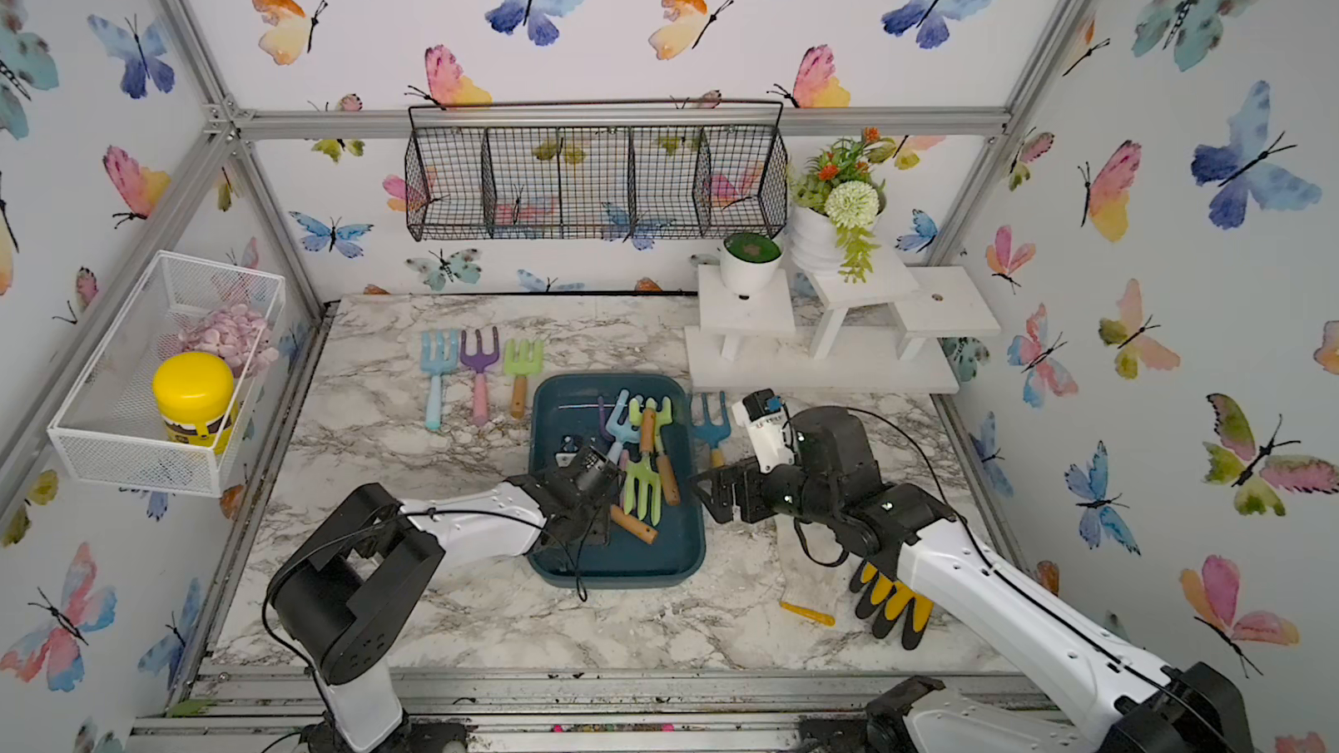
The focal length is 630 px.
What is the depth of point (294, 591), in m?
0.48
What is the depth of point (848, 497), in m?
0.62
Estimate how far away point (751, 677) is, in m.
0.83
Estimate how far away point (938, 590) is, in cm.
53.6
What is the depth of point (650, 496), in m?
0.96
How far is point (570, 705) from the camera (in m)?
0.81
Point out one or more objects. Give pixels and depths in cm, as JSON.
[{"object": "teal fork yellow handle", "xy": [710, 430], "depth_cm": 105.9}, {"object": "purple rake pink handle", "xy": [479, 385], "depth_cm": 110.2}, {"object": "aluminium base rail", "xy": [623, 736], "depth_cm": 78.1}, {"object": "white tiered display stand", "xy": [866, 352], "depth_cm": 113.2}]
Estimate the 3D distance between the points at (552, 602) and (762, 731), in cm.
31.0
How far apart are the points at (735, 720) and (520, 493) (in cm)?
41.7
